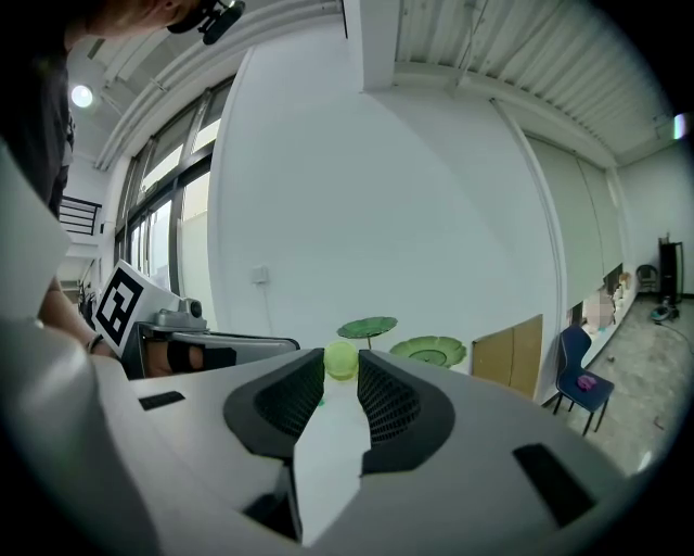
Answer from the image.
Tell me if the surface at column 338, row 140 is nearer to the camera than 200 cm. Yes
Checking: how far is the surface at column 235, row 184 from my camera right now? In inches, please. The depth of the surface at column 235, row 184 is 34.8 in.
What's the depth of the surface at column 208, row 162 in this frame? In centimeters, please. Looking through the camera, the surface at column 208, row 162 is about 127.7 cm away.
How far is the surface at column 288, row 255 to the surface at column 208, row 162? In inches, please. The distance of the surface at column 288, row 255 from the surface at column 208, row 162 is about 65.0 in.
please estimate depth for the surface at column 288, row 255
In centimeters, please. The surface at column 288, row 255 has a depth from the camera of 83.6 cm.
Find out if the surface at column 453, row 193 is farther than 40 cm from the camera Yes
